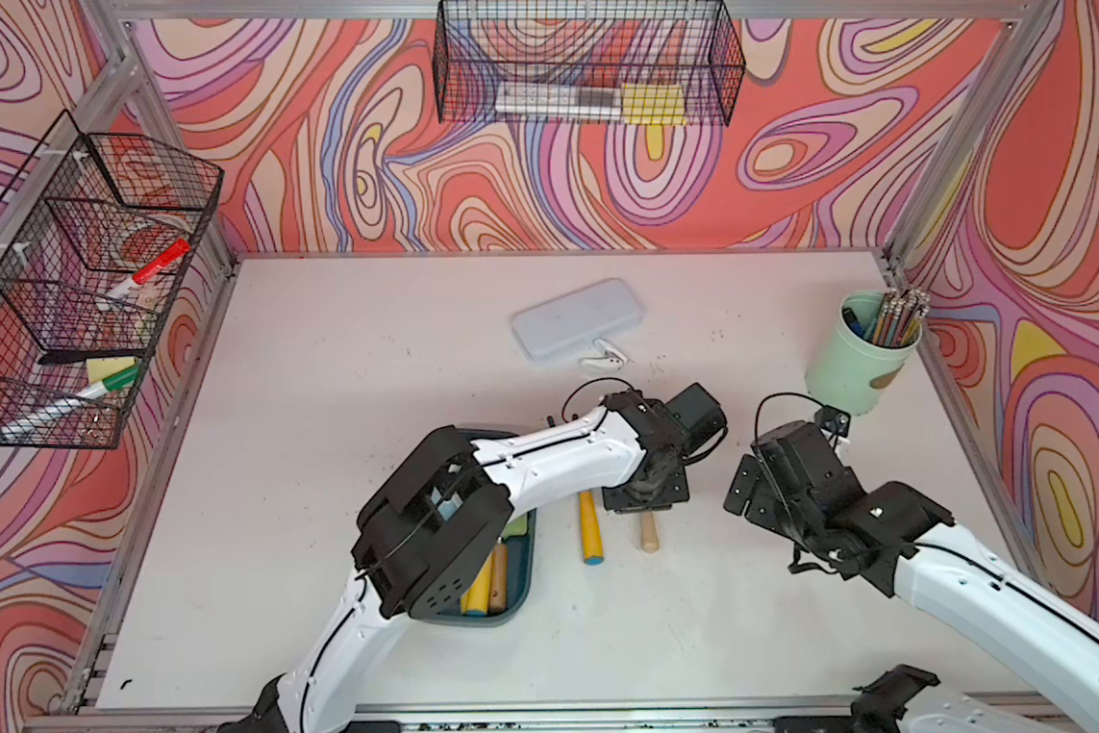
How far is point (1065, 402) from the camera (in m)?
0.876
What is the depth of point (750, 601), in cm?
86.3
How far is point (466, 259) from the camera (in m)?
1.275
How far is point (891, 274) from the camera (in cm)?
123.6
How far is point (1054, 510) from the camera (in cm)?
90.4
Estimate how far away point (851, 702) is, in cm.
69.1
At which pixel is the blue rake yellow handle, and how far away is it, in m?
(593, 553), 0.877 m
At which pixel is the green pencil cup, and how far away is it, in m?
(852, 372), 0.947 m
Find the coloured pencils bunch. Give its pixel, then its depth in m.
(897, 321), 0.925 m
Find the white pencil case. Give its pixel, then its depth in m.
(567, 321), 1.124 m
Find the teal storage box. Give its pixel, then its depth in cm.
(518, 563), 88.0 cm
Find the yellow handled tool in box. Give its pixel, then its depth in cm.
(478, 598), 81.7 cm
